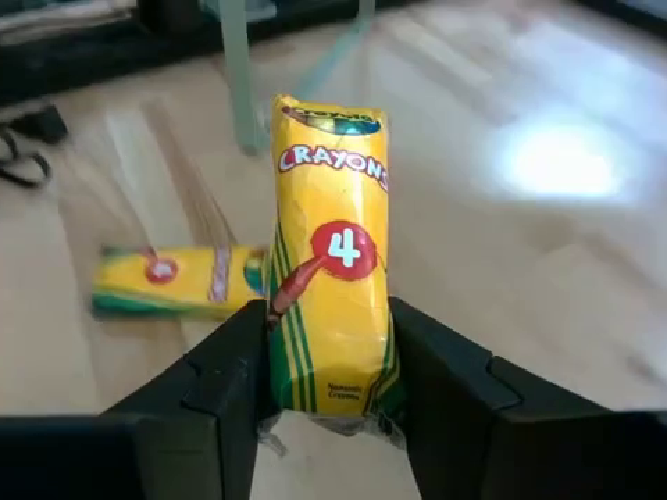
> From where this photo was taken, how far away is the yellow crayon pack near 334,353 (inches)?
3.4 inches
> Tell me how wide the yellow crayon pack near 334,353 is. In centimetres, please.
2.6 centimetres
